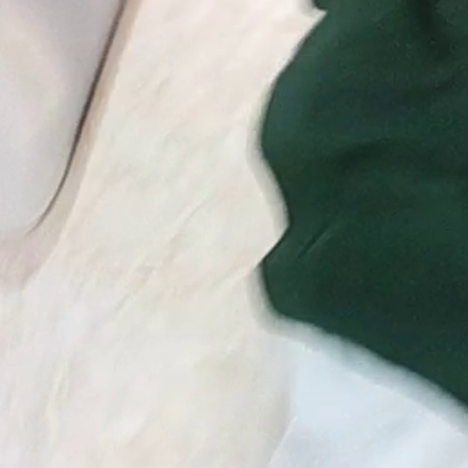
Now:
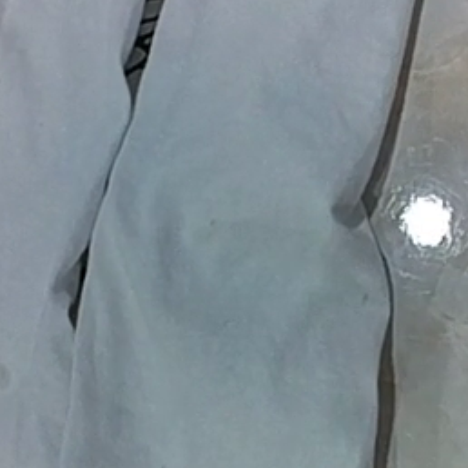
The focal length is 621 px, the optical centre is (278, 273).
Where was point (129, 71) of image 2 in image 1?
out of view
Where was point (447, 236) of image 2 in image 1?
out of view
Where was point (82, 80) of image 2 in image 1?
out of view
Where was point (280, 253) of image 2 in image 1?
out of view
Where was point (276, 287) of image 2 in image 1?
out of view
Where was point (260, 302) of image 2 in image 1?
out of view
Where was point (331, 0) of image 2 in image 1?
out of view
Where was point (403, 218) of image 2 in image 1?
out of view
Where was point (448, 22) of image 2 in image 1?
out of view
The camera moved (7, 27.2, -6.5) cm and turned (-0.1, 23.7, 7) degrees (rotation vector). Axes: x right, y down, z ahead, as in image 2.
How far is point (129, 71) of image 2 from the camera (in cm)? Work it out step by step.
In image 1: out of view, so can't triangulate
Depth ≈ 23.6 cm
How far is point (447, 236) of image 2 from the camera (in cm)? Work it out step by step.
In image 1: out of view, so can't triangulate
Depth ≈ 18.9 cm
